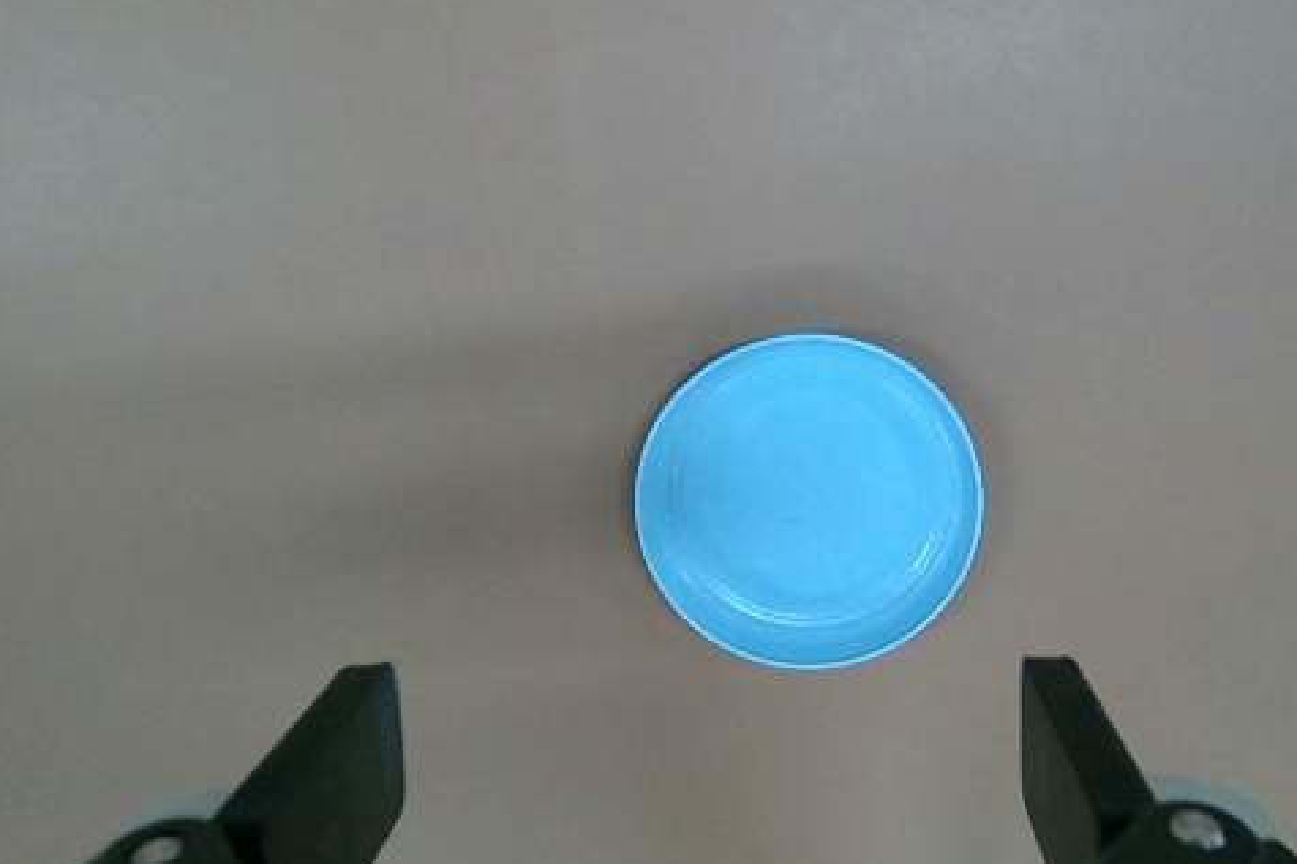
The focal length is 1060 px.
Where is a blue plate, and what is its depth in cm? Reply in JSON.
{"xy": [807, 483], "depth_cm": 61.6}
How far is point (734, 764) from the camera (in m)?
0.644
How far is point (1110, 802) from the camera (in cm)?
11.3
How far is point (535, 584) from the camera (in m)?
0.629
